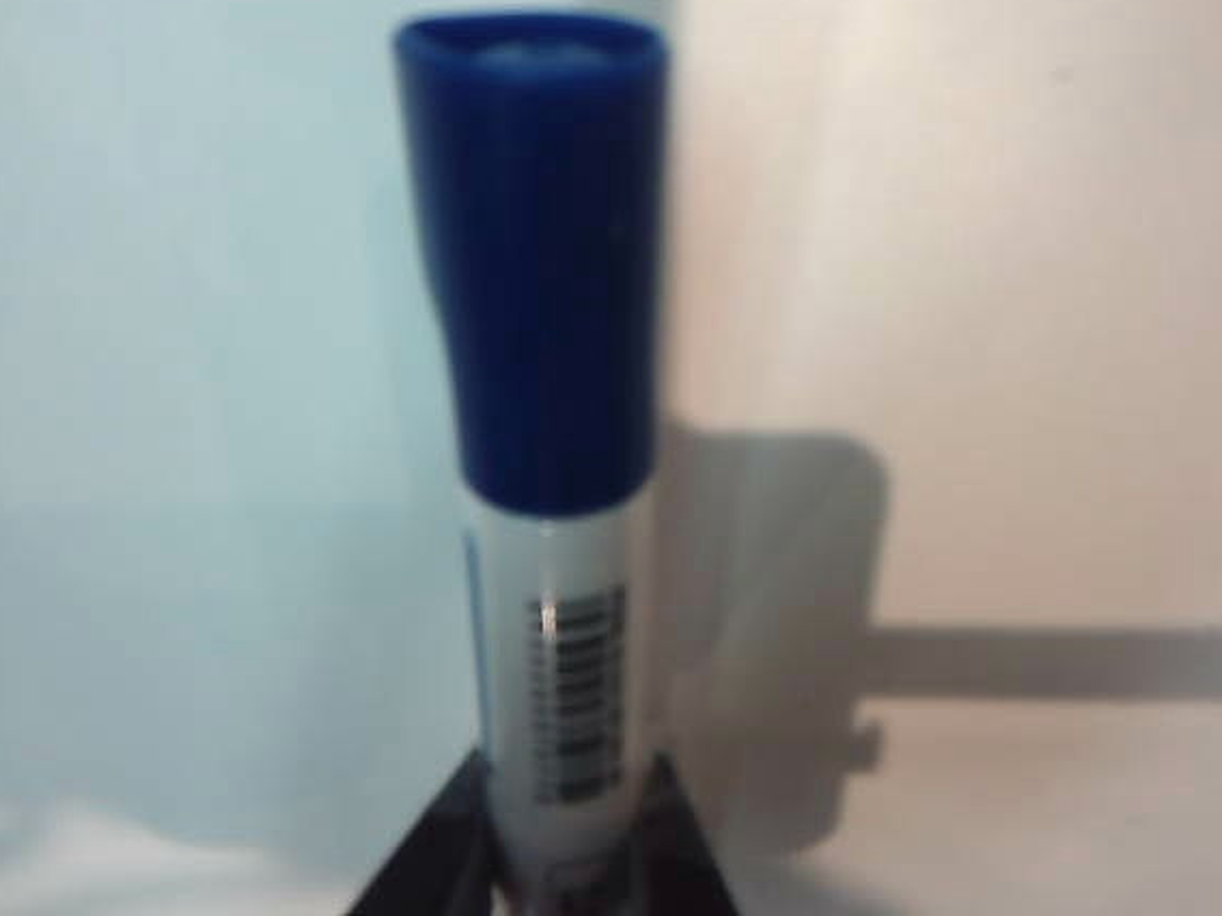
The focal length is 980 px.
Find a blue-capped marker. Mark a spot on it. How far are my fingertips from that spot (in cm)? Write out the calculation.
Where the fingertips would meet: at (564, 793), depth ≈ 9.5 cm
Blue-capped marker: at (535, 272), depth ≈ 7.1 cm
Ahead = object depth − fingertip depth = 7.1 − 9.5 = -2.4 cm
Right of the fingertips ≈ 0.0 cm
Down from the fingertips ≈ -4.7 cm
Distance = √(ahead² + right² + down²) = √((-2.4)² + 0.0² + (-4.7)²) = 5.3 cm
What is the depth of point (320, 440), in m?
0.098
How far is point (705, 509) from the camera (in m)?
0.101
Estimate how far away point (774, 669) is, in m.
0.113
